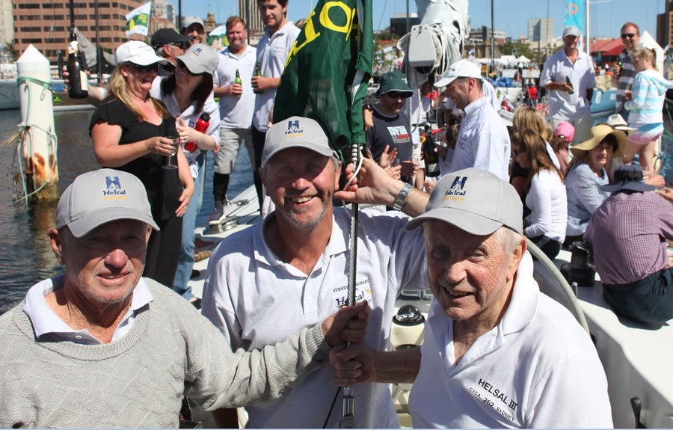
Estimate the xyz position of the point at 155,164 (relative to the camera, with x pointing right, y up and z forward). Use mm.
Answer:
(-1129, 312, 3723)

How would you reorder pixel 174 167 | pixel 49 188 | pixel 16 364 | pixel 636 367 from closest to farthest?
pixel 16 364, pixel 636 367, pixel 174 167, pixel 49 188

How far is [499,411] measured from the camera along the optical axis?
188cm

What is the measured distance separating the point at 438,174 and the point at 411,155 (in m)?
0.47

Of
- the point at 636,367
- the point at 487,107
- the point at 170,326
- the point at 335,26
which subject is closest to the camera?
the point at 170,326

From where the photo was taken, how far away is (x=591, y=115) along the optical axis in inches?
375

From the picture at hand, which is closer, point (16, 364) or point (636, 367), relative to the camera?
point (16, 364)

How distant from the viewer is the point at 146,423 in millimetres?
1963

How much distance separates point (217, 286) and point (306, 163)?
61 centimetres

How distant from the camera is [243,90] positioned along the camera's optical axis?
20.3 feet

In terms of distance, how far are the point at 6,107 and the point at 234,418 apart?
44.8m

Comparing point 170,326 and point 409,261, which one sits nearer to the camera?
point 170,326

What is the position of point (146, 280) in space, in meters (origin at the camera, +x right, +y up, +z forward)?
(-0.69, -0.24, 2.16)

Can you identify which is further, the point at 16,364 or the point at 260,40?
the point at 260,40

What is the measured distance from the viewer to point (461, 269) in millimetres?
1915

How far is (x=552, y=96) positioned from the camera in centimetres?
957

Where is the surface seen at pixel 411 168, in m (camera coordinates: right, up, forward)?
(0.78, 0.48, 6.20)

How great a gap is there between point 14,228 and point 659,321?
8.58m

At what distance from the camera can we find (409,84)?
6.45m

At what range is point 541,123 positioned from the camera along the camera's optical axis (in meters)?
6.01

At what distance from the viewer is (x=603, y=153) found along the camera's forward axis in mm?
5445

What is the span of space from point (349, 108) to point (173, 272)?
1.87 meters

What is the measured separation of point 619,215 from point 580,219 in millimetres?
1811
